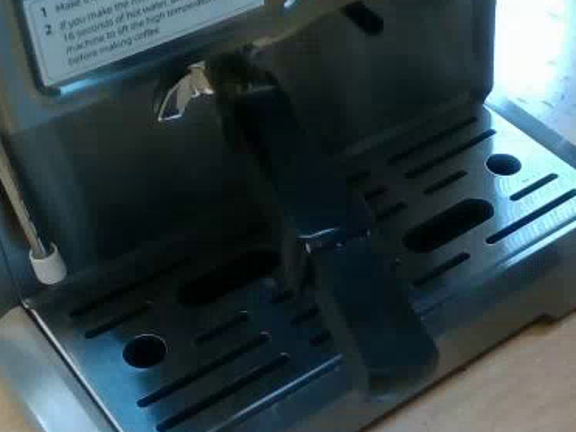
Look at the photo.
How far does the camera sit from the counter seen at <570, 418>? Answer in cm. 45.2 centimetres
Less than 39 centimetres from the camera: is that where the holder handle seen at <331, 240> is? yes
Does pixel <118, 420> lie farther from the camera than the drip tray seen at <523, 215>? no
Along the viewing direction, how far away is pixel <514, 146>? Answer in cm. 52.1 centimetres
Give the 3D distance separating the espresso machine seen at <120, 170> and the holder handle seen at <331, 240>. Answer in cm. 18.2 centimetres
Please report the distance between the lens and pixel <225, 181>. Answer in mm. 467 millimetres
